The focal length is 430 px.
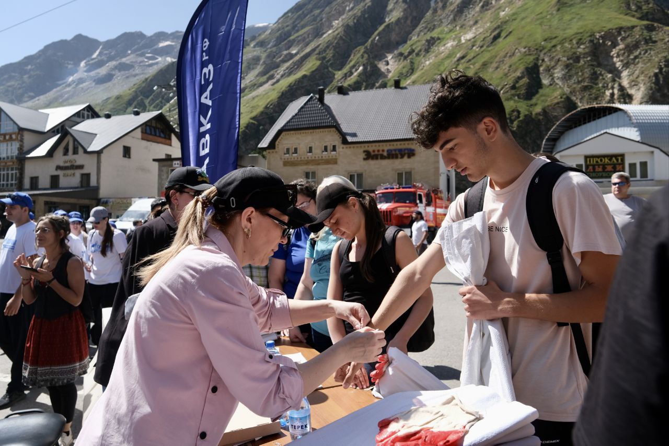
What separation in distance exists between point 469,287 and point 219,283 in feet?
3.42

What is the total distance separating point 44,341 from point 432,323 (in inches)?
142

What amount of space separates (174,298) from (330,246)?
7.73 ft

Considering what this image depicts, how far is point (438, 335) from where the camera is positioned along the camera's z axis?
7.25 meters

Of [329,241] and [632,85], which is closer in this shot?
[329,241]

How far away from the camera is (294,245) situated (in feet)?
15.0

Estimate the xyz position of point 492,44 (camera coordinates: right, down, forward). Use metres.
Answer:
(28.38, -32.24, 77.94)

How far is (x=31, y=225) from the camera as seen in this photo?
217 inches

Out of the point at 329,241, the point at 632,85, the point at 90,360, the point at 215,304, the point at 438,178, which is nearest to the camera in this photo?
the point at 215,304

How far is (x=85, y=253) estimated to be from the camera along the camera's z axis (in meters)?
7.83

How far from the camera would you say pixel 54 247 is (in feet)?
14.2

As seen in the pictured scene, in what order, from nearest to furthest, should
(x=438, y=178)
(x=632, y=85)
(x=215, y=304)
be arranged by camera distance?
1. (x=215, y=304)
2. (x=438, y=178)
3. (x=632, y=85)

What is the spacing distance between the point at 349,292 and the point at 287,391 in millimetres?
1709

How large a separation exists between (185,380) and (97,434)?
0.37 metres

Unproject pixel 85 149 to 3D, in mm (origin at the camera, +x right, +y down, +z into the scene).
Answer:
(-23236, -6900, 40375)

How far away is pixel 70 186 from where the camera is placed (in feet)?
136

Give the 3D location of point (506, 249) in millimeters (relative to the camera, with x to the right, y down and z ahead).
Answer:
(739, 113, 1856)

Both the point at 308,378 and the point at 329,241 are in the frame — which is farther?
the point at 329,241

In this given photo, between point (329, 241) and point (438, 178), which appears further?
point (438, 178)

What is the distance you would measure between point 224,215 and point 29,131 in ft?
174

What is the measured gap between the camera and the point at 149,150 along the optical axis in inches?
1775

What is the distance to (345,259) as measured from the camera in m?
3.26

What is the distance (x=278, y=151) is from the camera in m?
38.8
